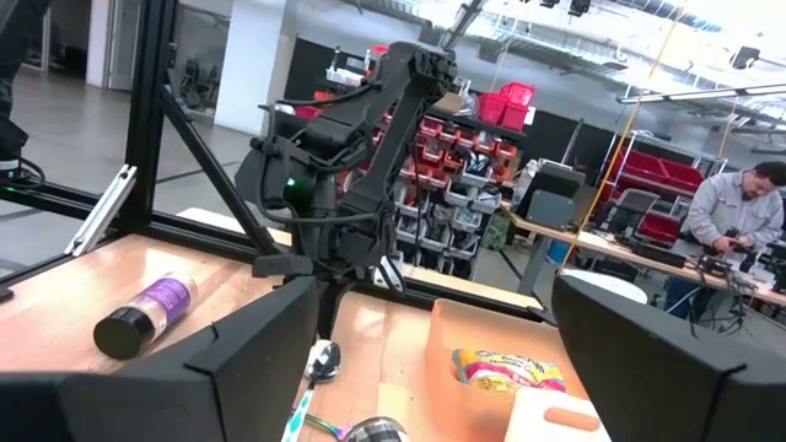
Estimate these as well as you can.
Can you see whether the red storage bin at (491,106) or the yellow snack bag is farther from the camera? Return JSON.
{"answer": "red storage bin"}
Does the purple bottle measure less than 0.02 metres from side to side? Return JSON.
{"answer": false}
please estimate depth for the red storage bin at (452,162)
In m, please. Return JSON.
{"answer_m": 2.212}
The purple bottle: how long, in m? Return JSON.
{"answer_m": 0.113}
